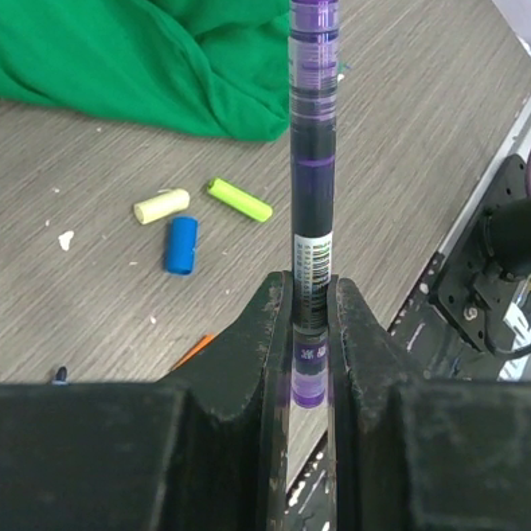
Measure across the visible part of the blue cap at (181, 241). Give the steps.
Physical span ~ 3.3 cm
Endpoints: (177, 274), (184, 217)
Span in pixels = sqrt((184 - 177)**2 + (274 - 217)**2) = 57 px
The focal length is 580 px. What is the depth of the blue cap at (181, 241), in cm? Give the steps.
Depth = focal length * physical span / span in pixels = 580 * 3.3 / 57 = 33.6 cm
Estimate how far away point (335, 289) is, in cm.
13.0
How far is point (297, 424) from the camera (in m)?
0.354
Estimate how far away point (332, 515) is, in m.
0.350
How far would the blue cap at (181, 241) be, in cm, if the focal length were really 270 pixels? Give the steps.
Depth = focal length * physical span / span in pixels = 270 * 3.3 / 57 = 15.6 cm
